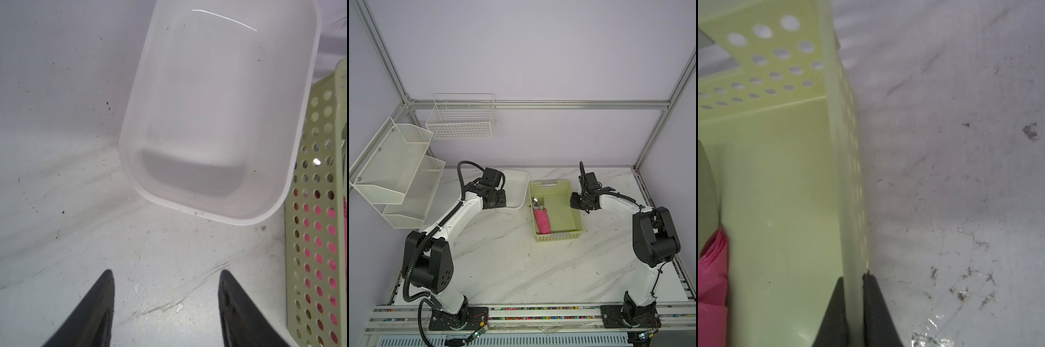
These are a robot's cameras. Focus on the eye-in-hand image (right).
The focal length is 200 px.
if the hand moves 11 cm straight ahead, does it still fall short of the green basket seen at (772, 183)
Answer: No.
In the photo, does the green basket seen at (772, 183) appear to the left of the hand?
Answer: Yes.
